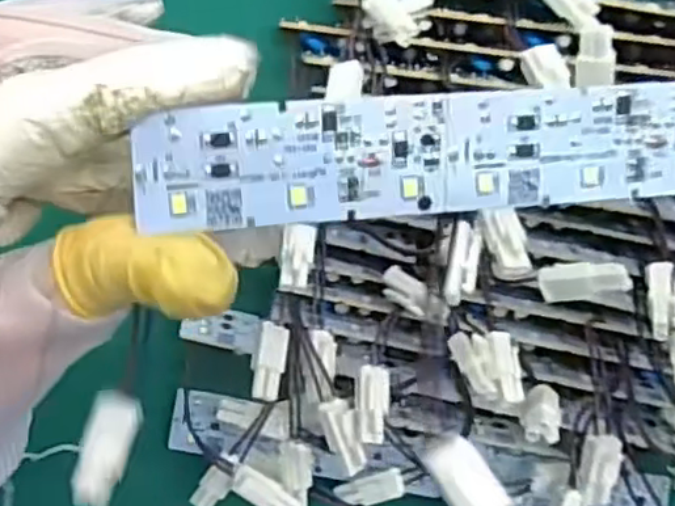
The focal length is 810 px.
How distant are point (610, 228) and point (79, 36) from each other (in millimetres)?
227

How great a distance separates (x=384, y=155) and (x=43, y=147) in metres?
0.068

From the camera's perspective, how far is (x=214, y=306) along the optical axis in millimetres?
146

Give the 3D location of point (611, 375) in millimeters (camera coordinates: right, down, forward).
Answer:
(97, 46, 325)

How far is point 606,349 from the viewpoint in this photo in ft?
1.070

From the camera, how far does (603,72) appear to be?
0.285m

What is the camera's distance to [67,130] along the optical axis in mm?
142

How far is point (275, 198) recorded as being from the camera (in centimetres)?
16.1

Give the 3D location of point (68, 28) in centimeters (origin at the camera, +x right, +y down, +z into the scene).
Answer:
(-5.8, -4.9, 16.8)

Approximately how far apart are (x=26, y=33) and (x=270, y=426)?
0.174m

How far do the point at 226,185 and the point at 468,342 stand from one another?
5.45 inches

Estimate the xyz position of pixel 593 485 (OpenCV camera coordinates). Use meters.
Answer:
(0.084, 0.080, 0.299)

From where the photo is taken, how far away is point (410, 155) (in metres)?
0.170

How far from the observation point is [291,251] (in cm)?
25.8

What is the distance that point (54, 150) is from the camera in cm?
14.3

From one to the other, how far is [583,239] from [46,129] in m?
0.246

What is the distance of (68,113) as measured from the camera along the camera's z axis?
140mm
